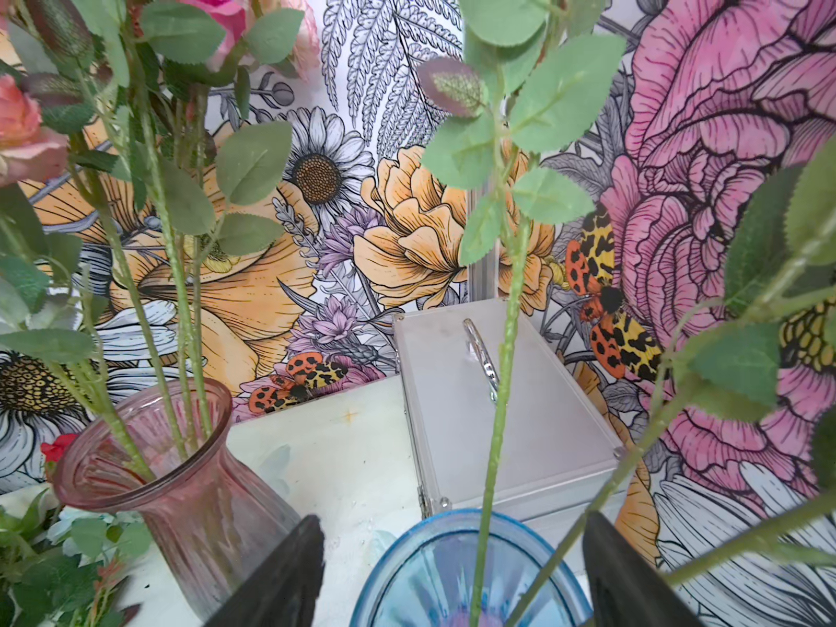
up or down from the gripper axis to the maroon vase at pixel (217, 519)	down
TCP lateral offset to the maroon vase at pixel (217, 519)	6.9 inches to the left
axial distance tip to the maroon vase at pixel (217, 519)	4.4 inches
